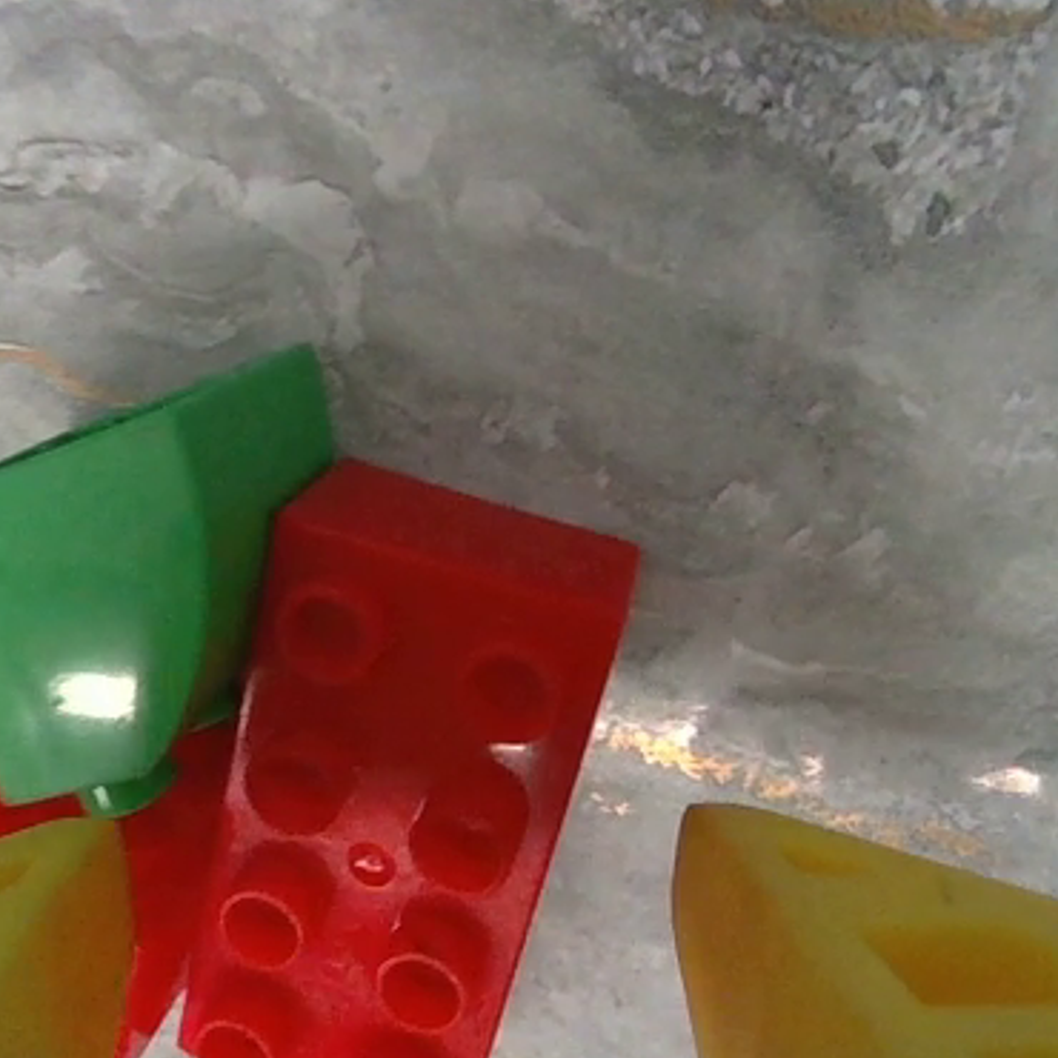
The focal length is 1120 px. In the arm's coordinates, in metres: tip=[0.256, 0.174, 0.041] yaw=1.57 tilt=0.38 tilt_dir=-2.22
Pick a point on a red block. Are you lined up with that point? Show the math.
Red block: at (441, 627)
Going straight down, the gripper lands at: (430, 818)
Offset right in the image: about 0.001 m
Offset up in the image: about 0.019 m
Image right, in the arm's axes = (cos(yaw), sin(yaw)) = (cos(1.57), sin(1.57)) = (0.001, 1.000)
Image up, in the arm's axes = (-sin(yaw), cos(yaw)) = (-1.000, 0.001)
Move = offset right * image right + offset up * image up = 0.001 * (0.001, 1.000) + 0.019 * (-1.000, 0.001) = (-0.019, 0.001) m
Target = tip + move = (0.256, 0.174) + (-0.019, 0.001) = (0.237, 0.175) m
Length of the move = sqrt((-0.019)^2 + 0.001^2) = 0.019 m
Lined up (within 0.02 m)? 0.019 < 0.02, so yes
